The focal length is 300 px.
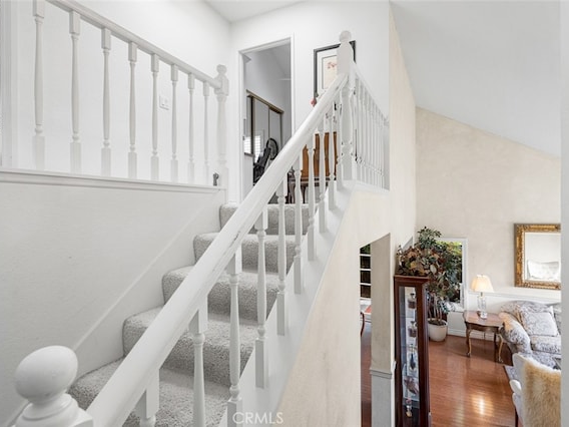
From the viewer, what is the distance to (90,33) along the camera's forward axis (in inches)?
94.5

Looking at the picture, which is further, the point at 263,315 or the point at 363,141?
the point at 363,141

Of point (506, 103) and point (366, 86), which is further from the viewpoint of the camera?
point (506, 103)

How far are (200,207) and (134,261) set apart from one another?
1.94 feet

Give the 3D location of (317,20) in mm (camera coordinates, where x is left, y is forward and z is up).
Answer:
(-372, 3427, 2183)

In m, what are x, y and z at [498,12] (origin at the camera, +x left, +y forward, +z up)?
(-1.83, 2.54, 1.71)

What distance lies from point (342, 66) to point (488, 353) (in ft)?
20.3

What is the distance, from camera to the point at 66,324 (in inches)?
53.4

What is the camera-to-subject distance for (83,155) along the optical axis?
234cm

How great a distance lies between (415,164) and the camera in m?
6.23

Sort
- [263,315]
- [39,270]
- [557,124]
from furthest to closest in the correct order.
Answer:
[557,124] → [39,270] → [263,315]

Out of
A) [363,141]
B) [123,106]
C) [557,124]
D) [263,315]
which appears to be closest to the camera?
[263,315]

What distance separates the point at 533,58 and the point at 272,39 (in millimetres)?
2746

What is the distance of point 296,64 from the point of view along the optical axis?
3539 mm

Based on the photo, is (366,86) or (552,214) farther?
(552,214)

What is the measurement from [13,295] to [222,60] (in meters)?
3.43

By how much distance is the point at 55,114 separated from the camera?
2.15 m

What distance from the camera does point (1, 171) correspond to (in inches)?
46.1

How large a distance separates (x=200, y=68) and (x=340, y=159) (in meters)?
2.51

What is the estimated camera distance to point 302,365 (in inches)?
45.9

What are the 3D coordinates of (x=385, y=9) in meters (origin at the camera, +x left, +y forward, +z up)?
(-1.02, 3.04, 2.06)

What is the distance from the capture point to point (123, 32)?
167cm

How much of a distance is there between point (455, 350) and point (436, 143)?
411 cm
